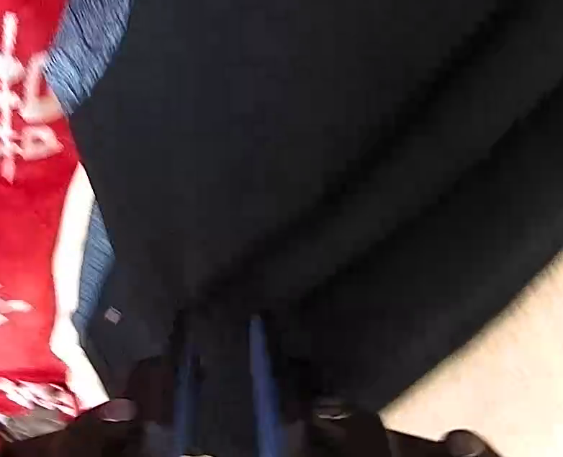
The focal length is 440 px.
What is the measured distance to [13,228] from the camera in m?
0.372

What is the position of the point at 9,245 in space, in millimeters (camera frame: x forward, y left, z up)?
(395, 278, -20)

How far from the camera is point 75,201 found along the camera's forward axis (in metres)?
0.374

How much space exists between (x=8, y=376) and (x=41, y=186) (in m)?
0.752

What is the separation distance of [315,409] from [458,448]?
0.028 meters

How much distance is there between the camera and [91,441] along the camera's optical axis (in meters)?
0.064

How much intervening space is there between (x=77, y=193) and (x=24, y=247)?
0.108 metres

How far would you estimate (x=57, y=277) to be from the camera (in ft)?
1.604

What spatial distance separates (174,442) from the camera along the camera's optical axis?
73 millimetres

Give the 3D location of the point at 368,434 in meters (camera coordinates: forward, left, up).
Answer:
(0.069, -0.016, -0.035)

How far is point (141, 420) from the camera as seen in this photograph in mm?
75

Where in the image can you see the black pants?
[410, 9]

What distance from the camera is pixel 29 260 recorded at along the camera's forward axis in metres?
0.431

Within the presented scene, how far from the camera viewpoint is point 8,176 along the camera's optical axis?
312 mm
